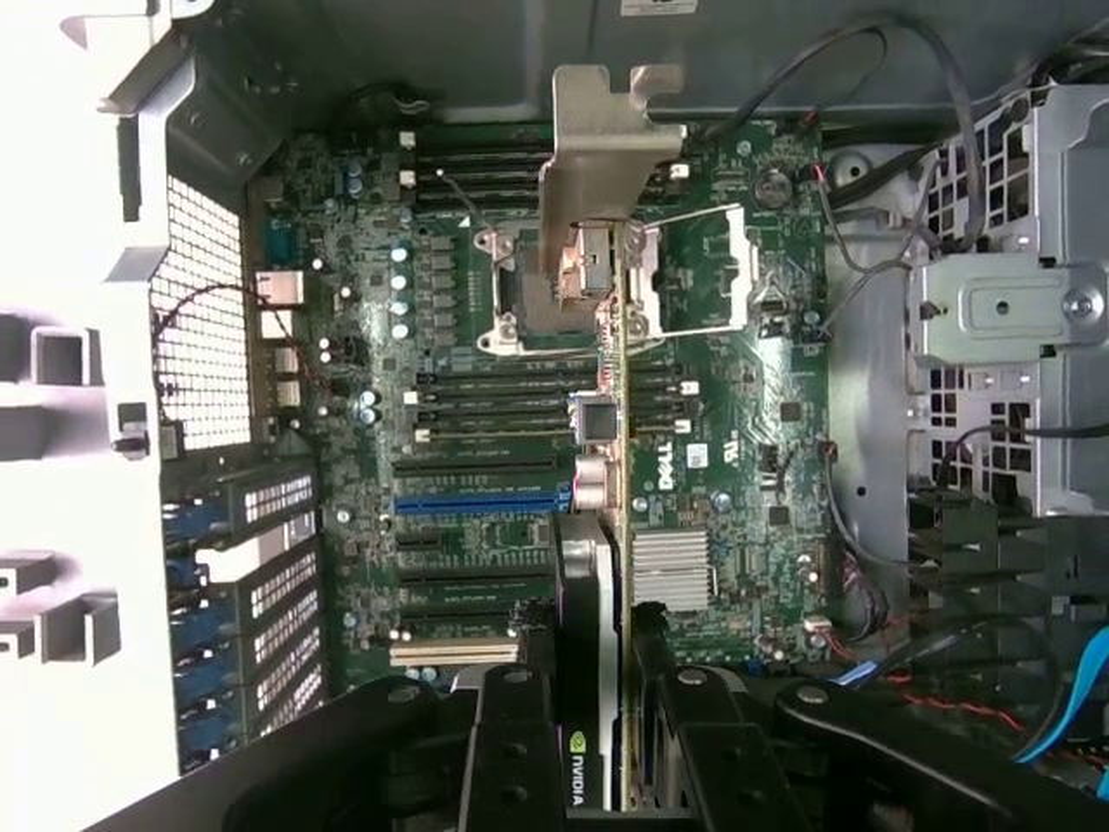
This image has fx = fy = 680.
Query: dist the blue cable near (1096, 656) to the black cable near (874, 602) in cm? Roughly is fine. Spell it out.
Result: Ten centimetres.
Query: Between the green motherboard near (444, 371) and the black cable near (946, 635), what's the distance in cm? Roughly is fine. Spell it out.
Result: Twenty-seven centimetres.
